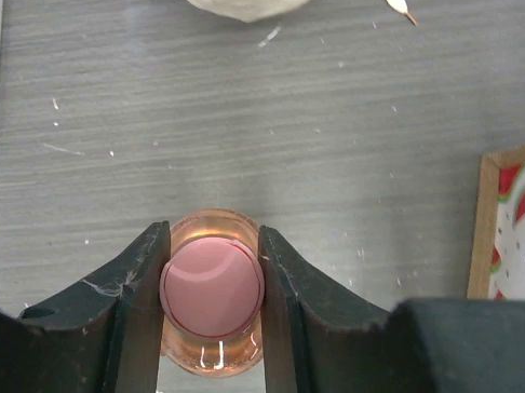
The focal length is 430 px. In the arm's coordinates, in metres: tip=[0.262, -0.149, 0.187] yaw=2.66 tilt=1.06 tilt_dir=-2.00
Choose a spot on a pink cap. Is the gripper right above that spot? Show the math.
Pink cap: at (211, 282)
Where the gripper would land: (211, 235)
Gap right in the image ~ 0.003 m
Gap up in the image ~ -0.015 m
Image right, in the arm's axes = (cos(yaw), sin(yaw)) = (cos(2.66), sin(2.66)) = (-0.886, 0.463)
Image up, in the arm's axes = (-sin(yaw), cos(yaw)) = (-0.463, -0.886)
Move = gap right * image right + gap up * image up = 0.003 * (-0.886, 0.463) + (-0.015) * (-0.463, -0.886) = (0.004, 0.015) m
Target = tip + move = (0.262, -0.149) + (0.004, 0.015) = (0.266, -0.134) m
Length of the move = sqrt(0.004**2 + 0.015**2) = 0.016 m
Lined up (within 0.02 m)? 0.016 < 0.02, so yes
